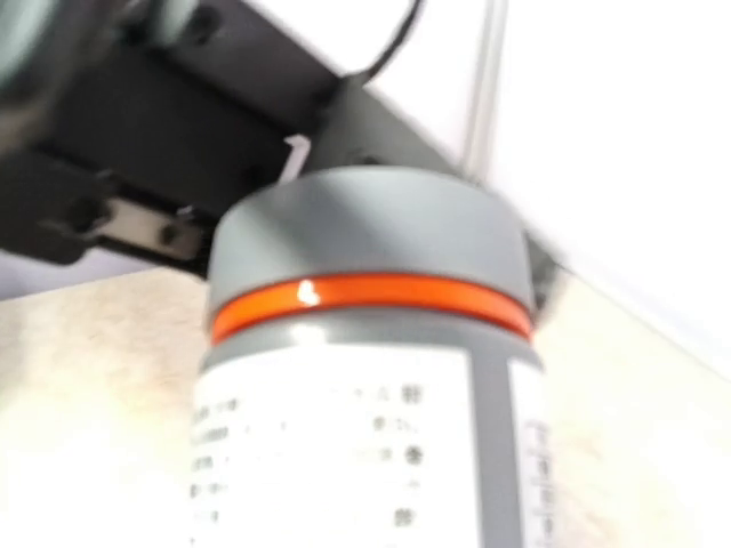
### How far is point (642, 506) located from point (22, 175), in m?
0.493 m

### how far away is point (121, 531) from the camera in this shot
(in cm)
38.5 cm

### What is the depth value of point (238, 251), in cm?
7.3 cm

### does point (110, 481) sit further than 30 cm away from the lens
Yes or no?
yes

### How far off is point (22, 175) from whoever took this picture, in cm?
9.5 cm

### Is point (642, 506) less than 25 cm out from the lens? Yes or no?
no

